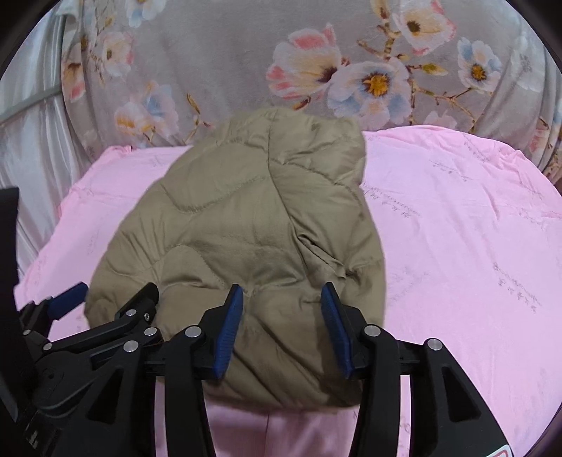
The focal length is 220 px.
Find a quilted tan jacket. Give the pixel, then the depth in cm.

(x=246, y=225), 14.7 centimetres

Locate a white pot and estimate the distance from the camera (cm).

I don't see a white pot.

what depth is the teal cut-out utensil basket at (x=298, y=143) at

I can't find the teal cut-out utensil basket in this picture.

